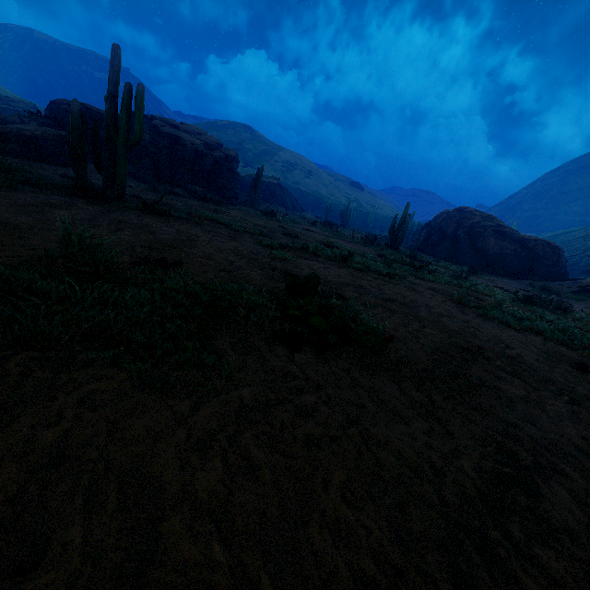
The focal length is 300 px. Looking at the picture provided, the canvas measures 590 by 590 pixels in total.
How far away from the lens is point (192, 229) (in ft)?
24.5

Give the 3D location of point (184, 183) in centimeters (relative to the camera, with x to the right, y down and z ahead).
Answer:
(-688, -694, 1842)

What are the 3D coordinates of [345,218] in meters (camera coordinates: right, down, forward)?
(6.86, -10.51, 40.28)

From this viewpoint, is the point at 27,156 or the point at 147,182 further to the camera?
the point at 147,182

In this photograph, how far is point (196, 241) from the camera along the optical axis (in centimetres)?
623

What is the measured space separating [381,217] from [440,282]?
208ft

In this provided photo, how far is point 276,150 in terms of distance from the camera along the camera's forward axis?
254ft

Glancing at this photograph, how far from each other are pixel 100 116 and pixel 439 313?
23.2m

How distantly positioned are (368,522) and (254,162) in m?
74.0

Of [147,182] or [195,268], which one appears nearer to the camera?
[195,268]

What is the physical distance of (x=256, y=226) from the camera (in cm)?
1196

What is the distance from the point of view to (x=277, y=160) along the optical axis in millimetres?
73000

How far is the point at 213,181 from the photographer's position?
20.5m

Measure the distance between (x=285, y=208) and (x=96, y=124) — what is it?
28147 millimetres

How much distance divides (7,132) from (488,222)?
29.9 m

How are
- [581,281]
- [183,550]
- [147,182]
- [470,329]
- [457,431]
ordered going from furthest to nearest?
[581,281]
[147,182]
[470,329]
[457,431]
[183,550]

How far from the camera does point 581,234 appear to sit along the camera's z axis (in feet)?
165

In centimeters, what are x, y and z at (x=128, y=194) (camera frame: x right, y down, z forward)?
(-618, -375, 1096)

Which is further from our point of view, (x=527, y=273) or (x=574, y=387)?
(x=527, y=273)

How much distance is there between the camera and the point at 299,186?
65562mm

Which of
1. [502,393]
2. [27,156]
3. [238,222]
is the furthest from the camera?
[27,156]

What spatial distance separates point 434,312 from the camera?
5523mm

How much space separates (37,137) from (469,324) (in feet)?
58.1
